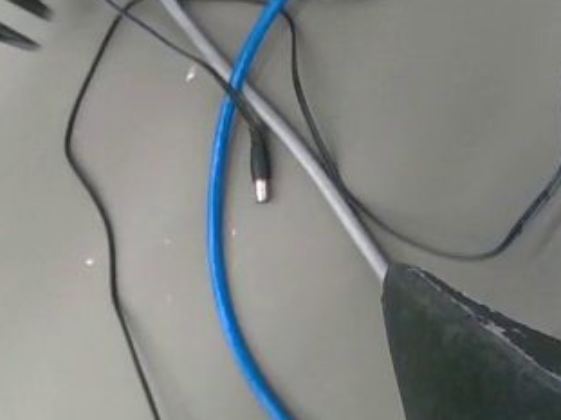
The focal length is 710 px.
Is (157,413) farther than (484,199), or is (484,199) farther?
(157,413)

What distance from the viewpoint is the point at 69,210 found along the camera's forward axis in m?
0.35

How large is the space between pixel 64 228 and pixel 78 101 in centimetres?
6.5

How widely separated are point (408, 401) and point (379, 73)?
192mm

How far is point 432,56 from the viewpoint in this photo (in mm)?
297

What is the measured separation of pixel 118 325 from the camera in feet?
1.12

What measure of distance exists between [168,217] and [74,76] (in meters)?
0.09

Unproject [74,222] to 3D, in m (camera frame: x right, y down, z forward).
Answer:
(-0.105, 0.007, 0.352)

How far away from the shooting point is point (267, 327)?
318 millimetres

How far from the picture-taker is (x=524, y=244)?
0.935ft

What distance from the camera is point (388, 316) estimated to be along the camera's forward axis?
0.15 metres

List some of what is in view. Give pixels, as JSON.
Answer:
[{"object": "blue cable", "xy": [222, 287]}]

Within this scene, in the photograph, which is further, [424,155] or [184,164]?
[184,164]

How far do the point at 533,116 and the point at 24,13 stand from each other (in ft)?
0.85

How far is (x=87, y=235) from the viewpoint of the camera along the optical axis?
1.147 feet

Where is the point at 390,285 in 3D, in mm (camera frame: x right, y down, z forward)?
(22, 15, 149)

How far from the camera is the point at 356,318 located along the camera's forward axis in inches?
12.02

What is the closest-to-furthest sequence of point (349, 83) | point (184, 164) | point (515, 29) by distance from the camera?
point (515, 29)
point (349, 83)
point (184, 164)
